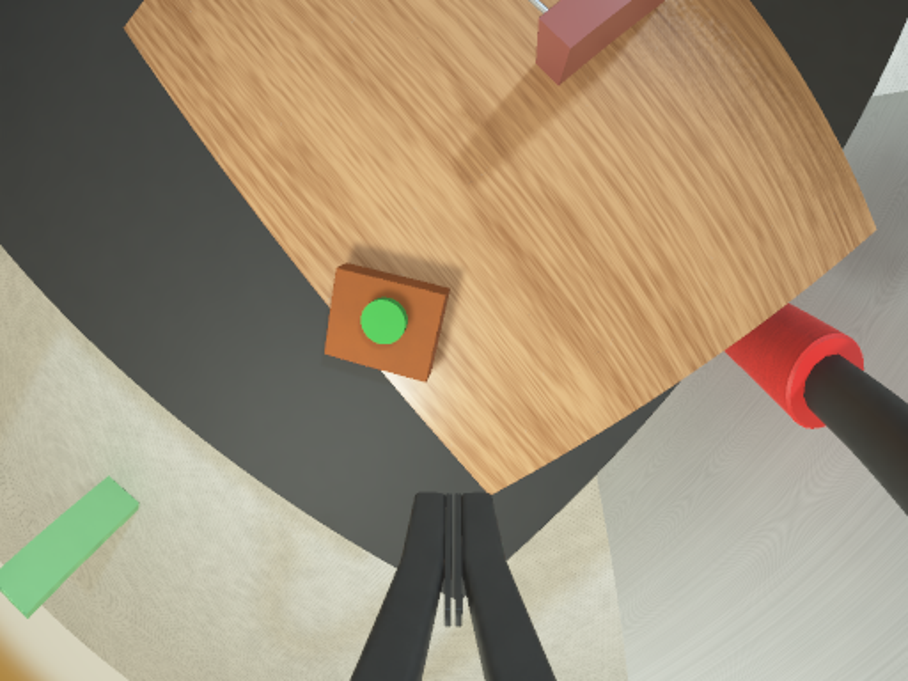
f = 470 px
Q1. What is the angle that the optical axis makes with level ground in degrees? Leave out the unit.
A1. 69

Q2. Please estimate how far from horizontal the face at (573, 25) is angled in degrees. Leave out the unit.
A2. 0

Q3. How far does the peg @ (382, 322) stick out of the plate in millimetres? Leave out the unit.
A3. 8

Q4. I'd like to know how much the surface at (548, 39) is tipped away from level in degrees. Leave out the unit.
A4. 89

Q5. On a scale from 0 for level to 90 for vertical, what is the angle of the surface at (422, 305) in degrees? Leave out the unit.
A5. 0

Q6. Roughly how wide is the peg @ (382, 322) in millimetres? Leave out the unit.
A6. 34

